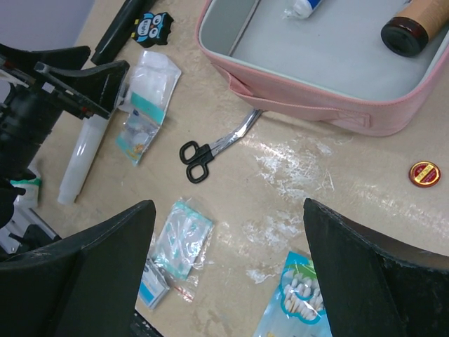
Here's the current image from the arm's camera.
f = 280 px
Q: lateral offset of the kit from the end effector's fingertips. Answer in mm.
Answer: 115 millimetres to the right
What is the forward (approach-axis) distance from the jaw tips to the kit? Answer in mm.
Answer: 226 millimetres
